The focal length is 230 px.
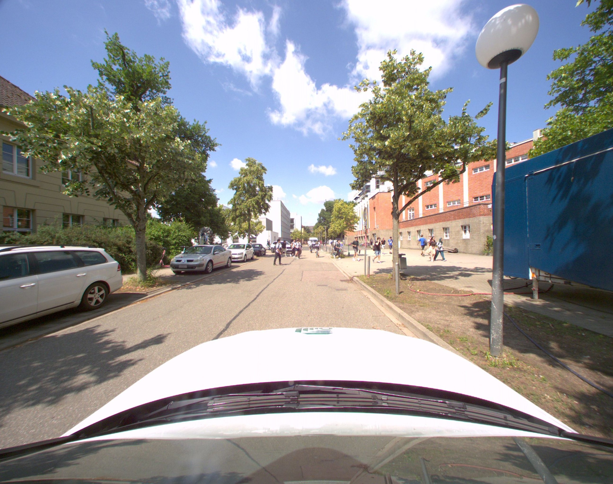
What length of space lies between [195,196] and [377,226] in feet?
88.3

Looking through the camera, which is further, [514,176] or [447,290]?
[447,290]

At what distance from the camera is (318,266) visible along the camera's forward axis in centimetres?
1481

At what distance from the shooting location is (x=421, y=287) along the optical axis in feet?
21.7

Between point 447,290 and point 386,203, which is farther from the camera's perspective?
point 386,203

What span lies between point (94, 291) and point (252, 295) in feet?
12.0

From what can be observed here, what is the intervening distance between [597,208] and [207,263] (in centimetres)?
1203

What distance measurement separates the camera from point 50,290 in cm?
433

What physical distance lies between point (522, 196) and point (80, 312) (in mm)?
10227

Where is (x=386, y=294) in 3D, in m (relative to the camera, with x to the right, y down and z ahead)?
(2.01, 1.40, 6.09)

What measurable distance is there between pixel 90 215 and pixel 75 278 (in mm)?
14599

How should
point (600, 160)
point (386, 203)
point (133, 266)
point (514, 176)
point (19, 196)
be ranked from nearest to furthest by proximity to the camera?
1. point (600, 160)
2. point (514, 176)
3. point (133, 266)
4. point (19, 196)
5. point (386, 203)

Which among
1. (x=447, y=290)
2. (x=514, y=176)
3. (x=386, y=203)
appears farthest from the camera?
(x=386, y=203)

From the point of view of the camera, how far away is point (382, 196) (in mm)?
36610

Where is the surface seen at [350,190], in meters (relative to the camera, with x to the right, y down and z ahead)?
(1.63, -2.02, 9.36)

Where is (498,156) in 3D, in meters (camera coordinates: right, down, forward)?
(2.21, -0.98, 2.70)

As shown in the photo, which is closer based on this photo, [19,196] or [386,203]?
[19,196]

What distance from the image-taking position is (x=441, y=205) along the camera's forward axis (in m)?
30.7

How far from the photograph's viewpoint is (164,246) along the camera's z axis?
15058 mm

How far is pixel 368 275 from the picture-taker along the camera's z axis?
373 inches

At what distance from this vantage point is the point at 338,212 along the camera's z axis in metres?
22.9

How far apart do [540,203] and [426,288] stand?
10.1 ft

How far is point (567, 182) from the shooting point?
4.16 metres
